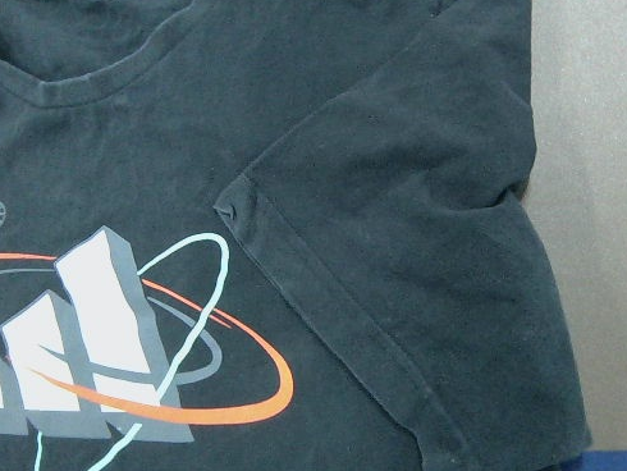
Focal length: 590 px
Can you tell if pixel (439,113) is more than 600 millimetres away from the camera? No.
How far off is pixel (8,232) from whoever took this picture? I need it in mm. Maybe 363 millimetres.
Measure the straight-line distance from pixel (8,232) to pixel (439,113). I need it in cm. They're about 26.2 centimetres apart.
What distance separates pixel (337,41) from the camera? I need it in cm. Pixel (337,41) sits about 31.4 centimetres away.
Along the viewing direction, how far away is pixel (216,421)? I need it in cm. Somewhere near 29.4 centimetres.
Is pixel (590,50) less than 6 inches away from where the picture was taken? No.
